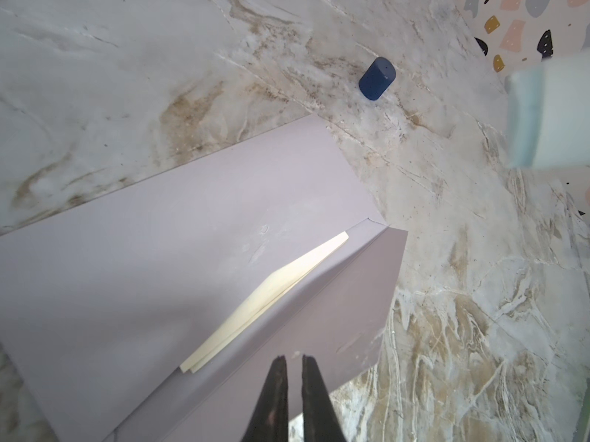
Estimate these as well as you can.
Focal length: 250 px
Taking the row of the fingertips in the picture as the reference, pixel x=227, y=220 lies above it.
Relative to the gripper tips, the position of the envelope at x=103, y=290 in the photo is higher.
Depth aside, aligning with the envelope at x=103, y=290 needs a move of 92 mm to the left and 11 mm up.
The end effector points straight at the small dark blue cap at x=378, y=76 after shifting 80 mm to the right and 106 mm up.
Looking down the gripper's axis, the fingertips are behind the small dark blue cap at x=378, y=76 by 203 mm.
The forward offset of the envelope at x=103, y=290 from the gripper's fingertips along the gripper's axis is 36 mm.
